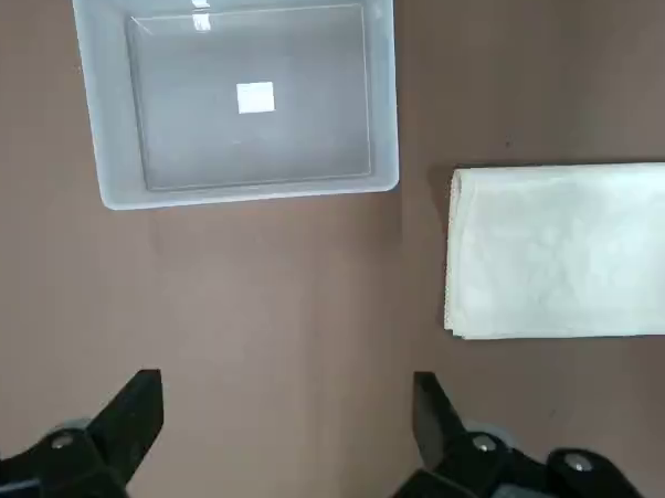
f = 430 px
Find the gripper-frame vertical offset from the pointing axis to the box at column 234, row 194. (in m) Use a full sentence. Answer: In the eye-in-hand camera, the up/down gap between the gripper's aim and the box at column 234, row 194 is 0.058 meters up.
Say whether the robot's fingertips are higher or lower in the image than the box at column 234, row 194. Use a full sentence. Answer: The robot's fingertips are lower in the image.
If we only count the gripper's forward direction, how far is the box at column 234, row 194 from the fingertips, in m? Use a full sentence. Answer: The along-axis distance from the fingertips to the box at column 234, row 194 works out to 0.330 meters.
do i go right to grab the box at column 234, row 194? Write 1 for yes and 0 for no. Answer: 0
